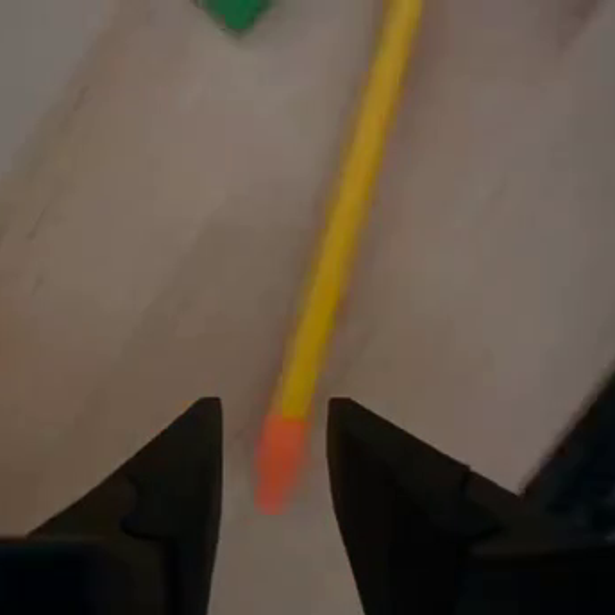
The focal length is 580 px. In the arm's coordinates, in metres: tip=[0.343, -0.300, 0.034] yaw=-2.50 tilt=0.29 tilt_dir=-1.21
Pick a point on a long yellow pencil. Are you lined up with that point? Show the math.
Long yellow pencil: at (286, 422)
Spot straight below the gripper: (256, 388)
Error right in the image ~ 0.008 m
Error up in the image ~ -0.008 m
Image right, in the arm's axes = (cos(yaw), sin(yaw)) = (cos(-2.50), sin(-2.50)) = (-0.801, -0.598)
Image up, in the arm's axes = (-sin(yaw), cos(yaw)) = (0.598, -0.801)
Move = error right * image right + error up * image up = 0.008 * (-0.801, -0.598) + (-0.008) * (0.598, -0.801) = (-0.011, 0.002) m
Goal = tip + move = (0.343, -0.300) + (-0.011, 0.002) = (0.332, -0.298) m
Distance to move = sqrt((-0.011)**2 + 0.002**2) = 0.011 m
Lined up (within 0.02 m)? 0.011 < 0.02, so yes
